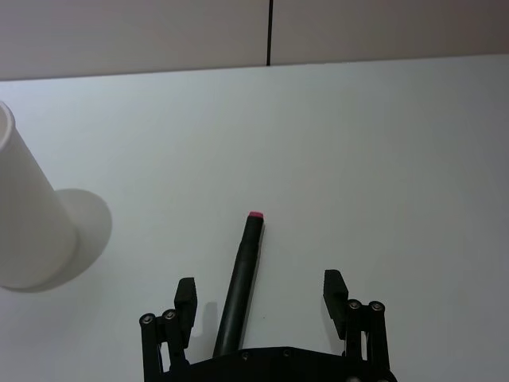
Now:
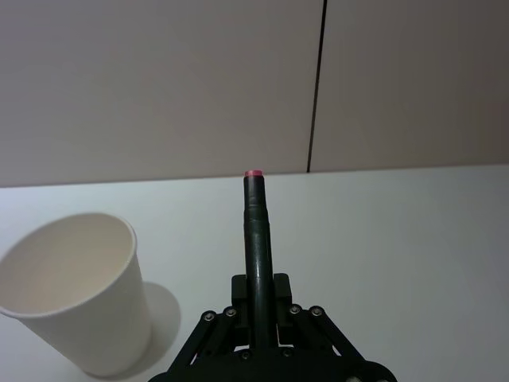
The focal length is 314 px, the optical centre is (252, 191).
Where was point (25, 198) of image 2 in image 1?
out of view
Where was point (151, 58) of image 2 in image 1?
out of view
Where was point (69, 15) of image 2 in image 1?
out of view
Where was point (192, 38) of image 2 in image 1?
out of view
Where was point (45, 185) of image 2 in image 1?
out of view
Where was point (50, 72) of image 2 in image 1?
out of view
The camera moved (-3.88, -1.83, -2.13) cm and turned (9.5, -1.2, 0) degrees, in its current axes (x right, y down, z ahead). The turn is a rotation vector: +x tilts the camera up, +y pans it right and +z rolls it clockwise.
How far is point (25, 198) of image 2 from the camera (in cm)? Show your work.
Same point in image 1: out of view, so can't triangulate
Estimated depth ≈ 44.3 cm
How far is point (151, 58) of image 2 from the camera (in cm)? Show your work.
Same point in image 1: out of view, so can't triangulate
Estimated depth ≈ 39.2 cm
